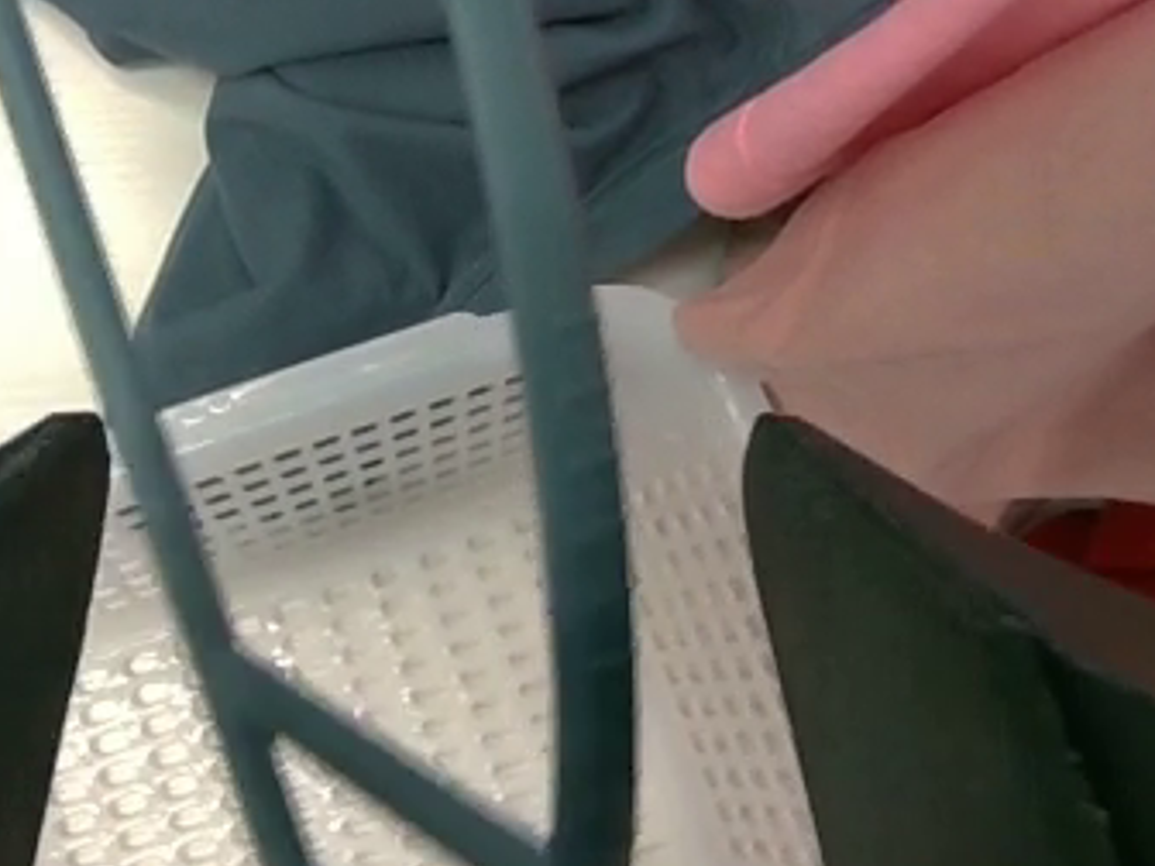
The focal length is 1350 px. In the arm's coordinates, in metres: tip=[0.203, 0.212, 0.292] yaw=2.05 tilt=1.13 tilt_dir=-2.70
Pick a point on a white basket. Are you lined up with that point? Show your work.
White basket: at (359, 479)
Spot straight below the gripper: (368, 563)
Gap right in the picture ≈ -0.004 m
Gap up in the picture ≈ 0.021 m
Picture right, in the arm's axes = (cos(yaw), sin(yaw)) = (cos(2.05), sin(2.05)) = (-0.461, 0.887)
Picture up, in the arm's axes = (-sin(yaw), cos(yaw)) = (-0.887, -0.461)
Move = gap right × picture right + gap up × picture up = -0.004 × (-0.461, 0.887) + 0.021 × (-0.887, -0.461) = (-0.017, -0.013) m
Target = tip + move = (0.203, 0.212) + (-0.017, -0.013) = (0.186, 0.199) m
Length of the move = √((-0.017)² + (-0.013)²) = 0.021 m
Lined up (within 0.02 m)? 0.021 ≥ 0.02, so no
